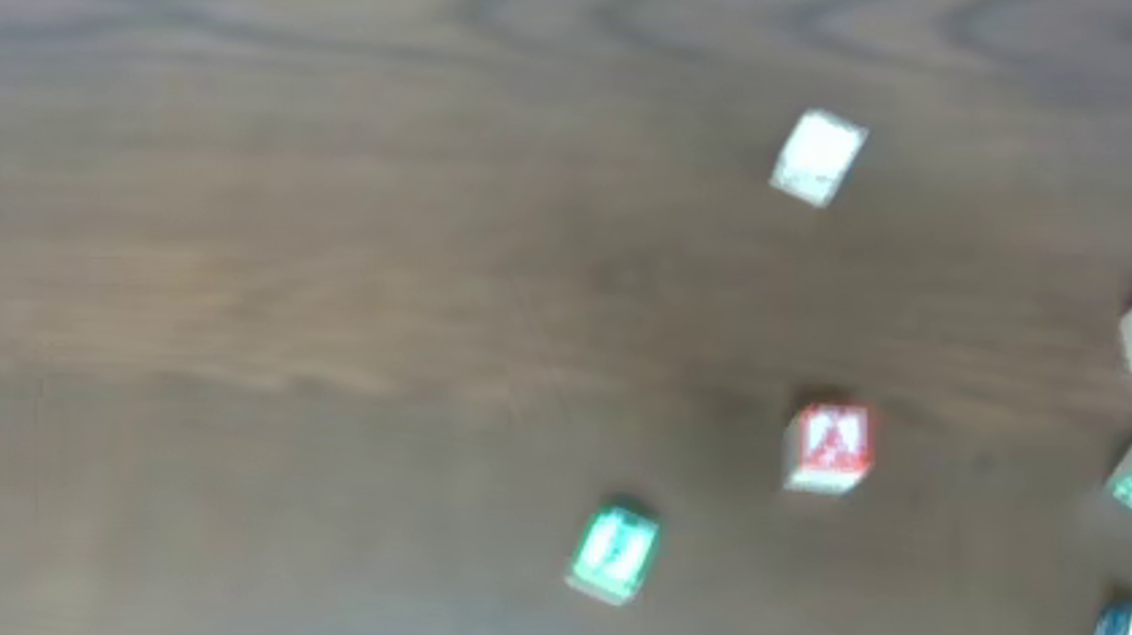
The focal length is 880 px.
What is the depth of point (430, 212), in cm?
49.6
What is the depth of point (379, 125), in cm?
51.8
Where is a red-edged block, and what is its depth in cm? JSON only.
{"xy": [828, 436], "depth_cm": 40.5}
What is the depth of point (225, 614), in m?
0.428
